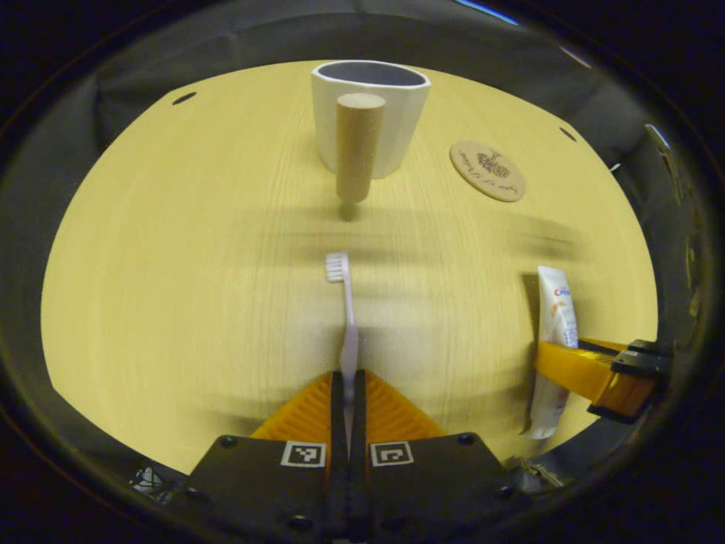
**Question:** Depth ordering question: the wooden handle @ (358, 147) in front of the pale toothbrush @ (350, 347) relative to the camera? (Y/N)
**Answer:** Y

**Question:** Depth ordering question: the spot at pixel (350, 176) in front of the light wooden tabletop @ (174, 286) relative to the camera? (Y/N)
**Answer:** Y

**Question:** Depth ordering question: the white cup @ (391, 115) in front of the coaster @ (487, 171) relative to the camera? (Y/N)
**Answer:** Y

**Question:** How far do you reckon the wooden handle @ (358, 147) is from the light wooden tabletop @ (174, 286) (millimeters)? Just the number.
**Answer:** 180

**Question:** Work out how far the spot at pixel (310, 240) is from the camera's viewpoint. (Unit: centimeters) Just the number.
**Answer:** 18.0

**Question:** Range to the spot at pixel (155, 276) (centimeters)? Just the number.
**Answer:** 15.4

